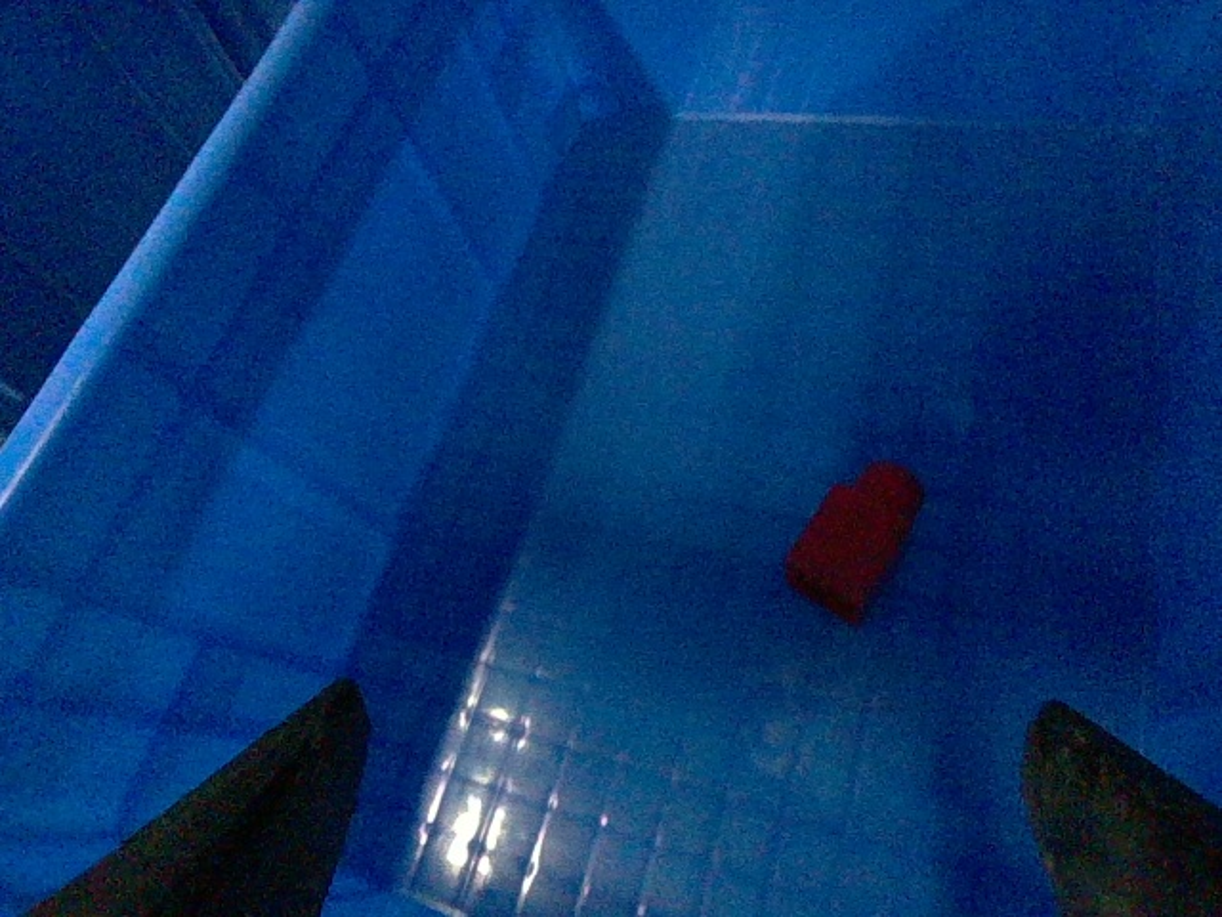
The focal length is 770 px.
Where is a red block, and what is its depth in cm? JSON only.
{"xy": [846, 553], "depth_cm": 27.1}
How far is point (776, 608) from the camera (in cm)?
29.5
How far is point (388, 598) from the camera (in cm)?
33.6
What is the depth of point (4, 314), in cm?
42.7
